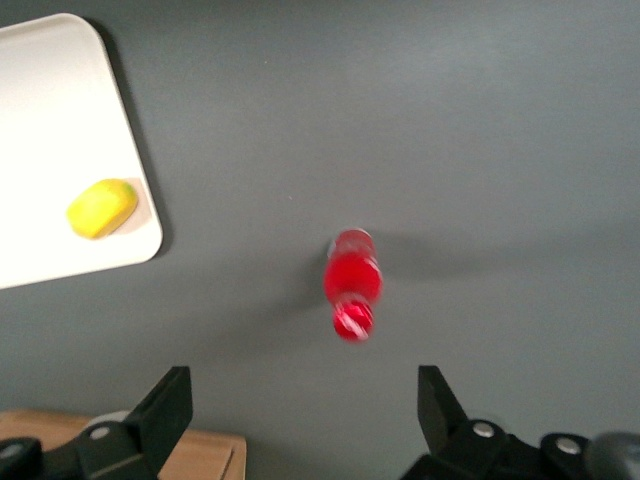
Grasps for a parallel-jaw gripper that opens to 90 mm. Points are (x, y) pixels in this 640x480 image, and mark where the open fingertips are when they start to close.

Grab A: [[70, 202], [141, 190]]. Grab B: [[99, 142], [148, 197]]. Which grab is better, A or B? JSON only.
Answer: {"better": "A", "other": "slips"}

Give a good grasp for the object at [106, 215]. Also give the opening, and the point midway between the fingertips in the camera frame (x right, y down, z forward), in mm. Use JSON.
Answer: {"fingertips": [[86, 183], [131, 230]], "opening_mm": 67, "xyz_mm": [-234, -36, 415]}

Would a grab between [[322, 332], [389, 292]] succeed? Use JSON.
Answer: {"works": true}

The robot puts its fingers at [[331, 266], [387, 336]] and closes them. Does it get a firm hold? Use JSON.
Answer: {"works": true}

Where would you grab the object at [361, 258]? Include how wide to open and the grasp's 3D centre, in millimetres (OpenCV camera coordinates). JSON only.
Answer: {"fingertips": [[318, 298], [382, 293]], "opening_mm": 48, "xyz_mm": [19, 41, 288]}

